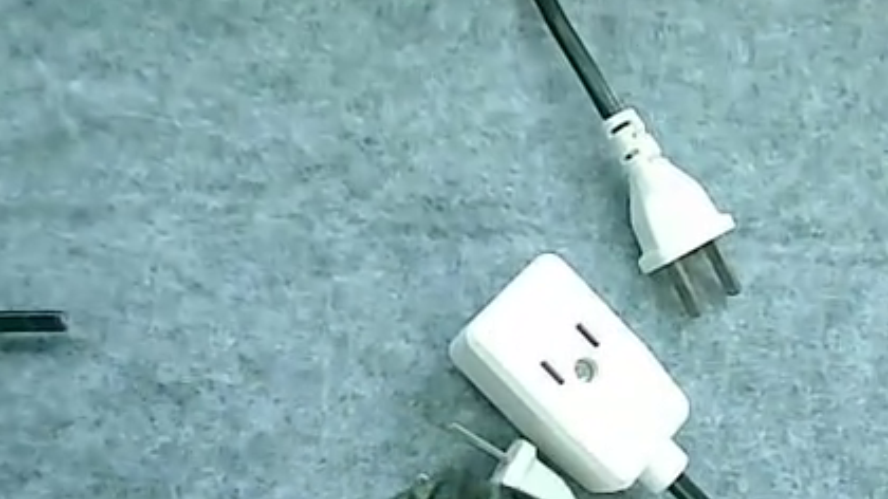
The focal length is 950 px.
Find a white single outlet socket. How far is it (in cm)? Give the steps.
Location: (569, 368)
Edges: (494, 299), (674, 478)
Span in pixels = √((674 - 494)² + (478 - 299)²) = 254 px
Physical span ≈ 5.6 cm
Distance from the camera = focal length × physical span / span in pixels = 950 × 5.6 / 254 = 20.9 cm
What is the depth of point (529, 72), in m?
0.246
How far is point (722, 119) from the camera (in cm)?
25.9
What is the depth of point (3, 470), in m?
0.187
